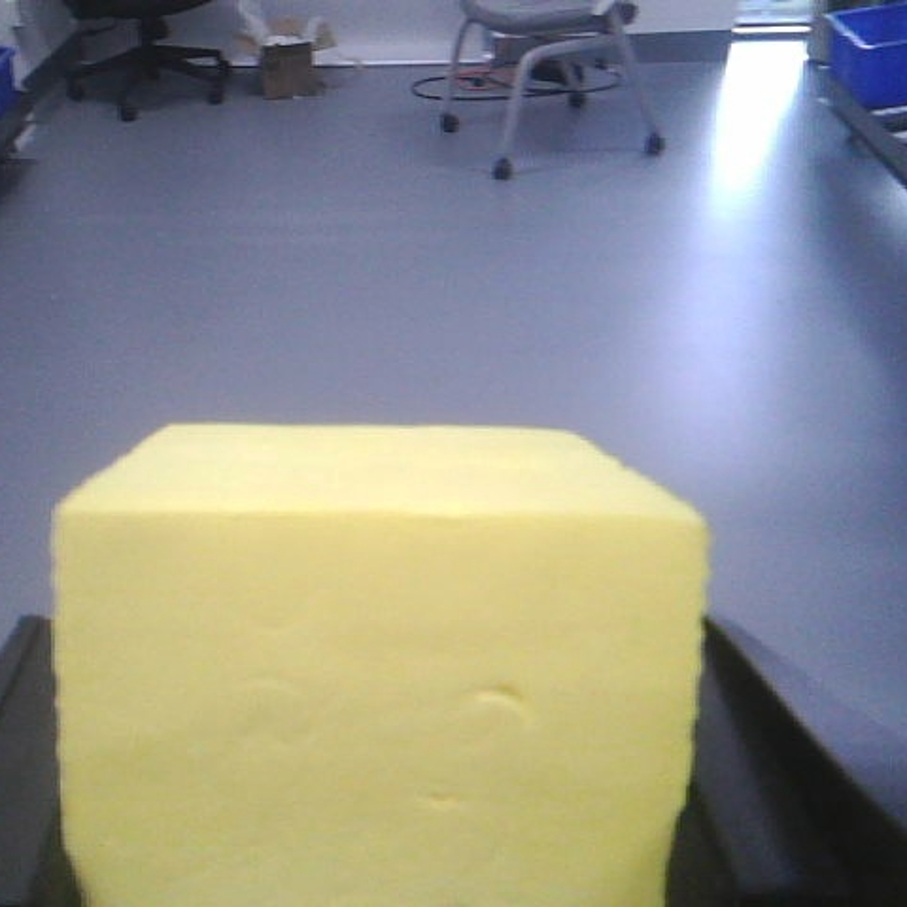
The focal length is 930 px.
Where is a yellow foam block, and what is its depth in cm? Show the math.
Location: (375, 666)
Edges: (55, 666), (698, 666)
Span in the image = 698 - 55 = 643 px
Actual span ≈ 5.5 cm
Distance from the camera = focal length · actual span / span in the image = 930 · 5.5 / 643 = 8.0 cm
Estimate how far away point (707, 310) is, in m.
2.125
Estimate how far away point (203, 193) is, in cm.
283.5
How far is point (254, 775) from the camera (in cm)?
8.2
